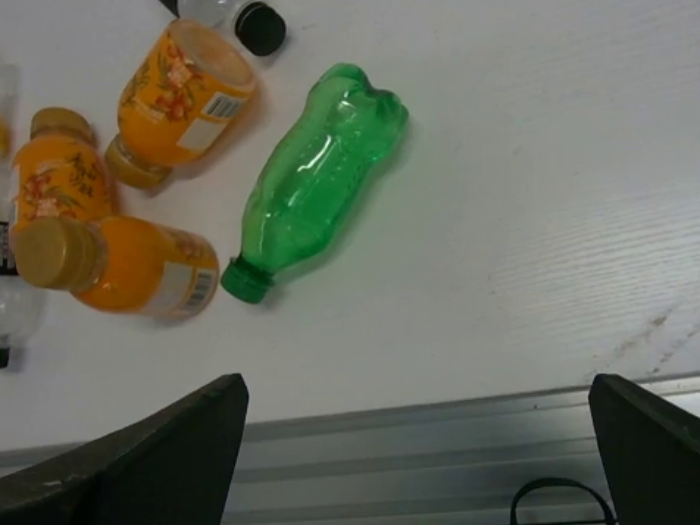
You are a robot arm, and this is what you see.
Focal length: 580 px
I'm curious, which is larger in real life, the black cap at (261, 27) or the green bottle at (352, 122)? The green bottle.
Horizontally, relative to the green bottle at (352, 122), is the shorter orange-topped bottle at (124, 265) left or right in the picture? Left.
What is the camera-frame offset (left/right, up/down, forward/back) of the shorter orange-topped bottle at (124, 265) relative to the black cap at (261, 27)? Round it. Left: 7 cm, down: 16 cm, back: 5 cm.
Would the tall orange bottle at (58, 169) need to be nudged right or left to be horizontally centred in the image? Right.
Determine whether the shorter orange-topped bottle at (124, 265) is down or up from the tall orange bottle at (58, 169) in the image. Down.
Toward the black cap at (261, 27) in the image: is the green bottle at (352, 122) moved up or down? Up.
